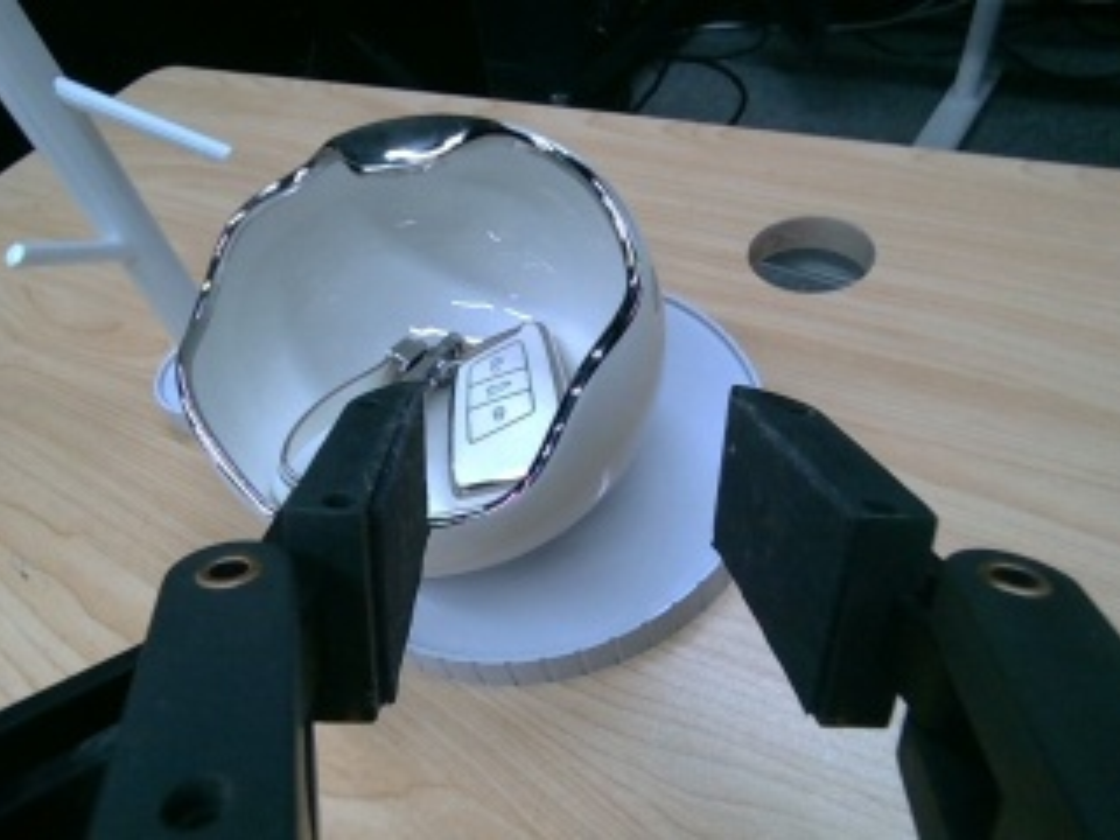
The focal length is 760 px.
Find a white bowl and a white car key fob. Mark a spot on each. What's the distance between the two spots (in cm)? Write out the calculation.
White bowl: pixel (446, 229), depth: about 26.2 cm
White car key fob: pixel (505, 383), depth: about 24.9 cm
Offset in the image plane: about 5.7 cm
Depth offset = 26.2 - 24.9 = 1.3 cm
Distance = sqrt(offset in the image plane^2 + depth offset^2) = sqrt(5.7^2 + 1.3^2) = 5.8 cm
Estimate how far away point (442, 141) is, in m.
0.201
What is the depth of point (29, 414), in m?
0.355
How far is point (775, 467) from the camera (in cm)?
8.7
